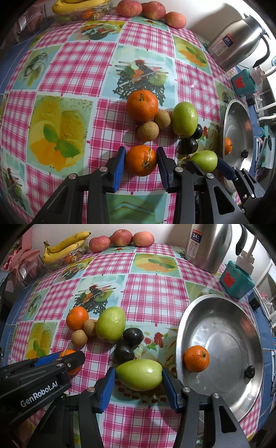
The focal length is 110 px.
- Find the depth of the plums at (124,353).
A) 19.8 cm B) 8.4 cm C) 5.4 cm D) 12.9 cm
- D)
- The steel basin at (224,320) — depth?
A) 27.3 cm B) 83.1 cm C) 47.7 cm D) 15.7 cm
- D)
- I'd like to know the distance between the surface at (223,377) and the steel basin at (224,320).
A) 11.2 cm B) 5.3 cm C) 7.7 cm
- A)
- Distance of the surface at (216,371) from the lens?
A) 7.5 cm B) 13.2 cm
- B)
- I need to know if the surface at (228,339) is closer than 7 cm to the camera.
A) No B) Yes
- A)
